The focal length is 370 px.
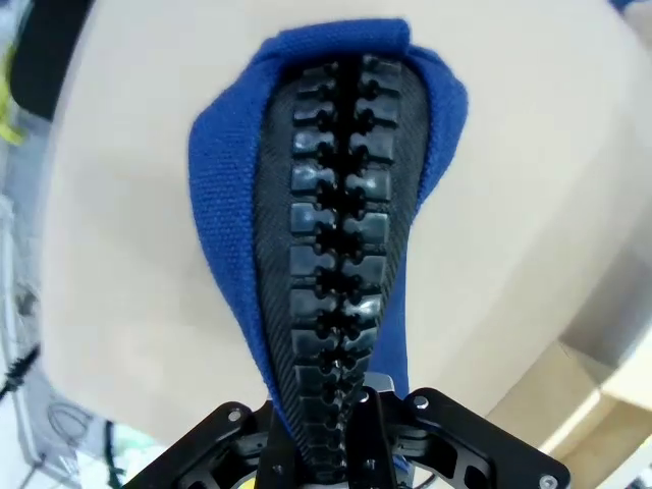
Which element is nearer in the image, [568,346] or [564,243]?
[564,243]

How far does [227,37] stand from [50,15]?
0.63 meters

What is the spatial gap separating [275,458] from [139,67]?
0.24 meters

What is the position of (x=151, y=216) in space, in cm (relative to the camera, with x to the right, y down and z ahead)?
(-13.1, -2.5, 25.5)

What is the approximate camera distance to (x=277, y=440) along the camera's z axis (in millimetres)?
88

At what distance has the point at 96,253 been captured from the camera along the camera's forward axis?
0.27 meters

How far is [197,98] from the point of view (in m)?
0.22

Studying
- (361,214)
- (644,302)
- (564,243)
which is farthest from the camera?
(644,302)

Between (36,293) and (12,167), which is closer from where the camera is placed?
(12,167)

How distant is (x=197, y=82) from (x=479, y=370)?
1.151ft

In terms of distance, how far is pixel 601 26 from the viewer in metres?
0.20

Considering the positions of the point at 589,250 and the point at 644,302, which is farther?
the point at 644,302

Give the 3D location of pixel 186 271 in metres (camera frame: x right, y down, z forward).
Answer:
(-0.109, 0.017, 0.276)

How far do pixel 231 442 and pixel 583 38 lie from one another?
339mm

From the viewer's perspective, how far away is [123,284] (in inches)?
10.96

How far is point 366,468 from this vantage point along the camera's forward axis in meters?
0.08

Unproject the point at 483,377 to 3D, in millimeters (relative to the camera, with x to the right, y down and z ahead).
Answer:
(160, 130, 338)

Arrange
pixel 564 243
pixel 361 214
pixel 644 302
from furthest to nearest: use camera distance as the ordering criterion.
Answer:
pixel 644 302, pixel 564 243, pixel 361 214

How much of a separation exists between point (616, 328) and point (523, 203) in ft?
0.76

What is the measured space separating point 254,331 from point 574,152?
11.58 inches

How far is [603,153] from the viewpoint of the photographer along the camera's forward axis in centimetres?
24.7

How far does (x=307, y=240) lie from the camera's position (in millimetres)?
64

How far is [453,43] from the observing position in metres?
0.21
